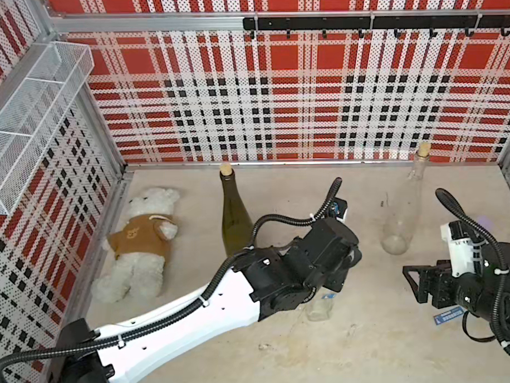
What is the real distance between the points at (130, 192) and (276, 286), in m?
0.830
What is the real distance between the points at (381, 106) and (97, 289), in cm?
85.8
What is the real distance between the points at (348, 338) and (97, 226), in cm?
76.5
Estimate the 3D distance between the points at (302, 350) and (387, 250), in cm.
33.8
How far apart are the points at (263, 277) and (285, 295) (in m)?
0.035
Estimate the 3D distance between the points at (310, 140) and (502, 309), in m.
0.800
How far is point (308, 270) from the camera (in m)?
0.544
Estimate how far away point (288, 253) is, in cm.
56.6
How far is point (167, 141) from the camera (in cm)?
122.7
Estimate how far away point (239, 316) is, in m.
0.488
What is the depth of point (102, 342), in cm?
42.1
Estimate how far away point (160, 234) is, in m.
0.962
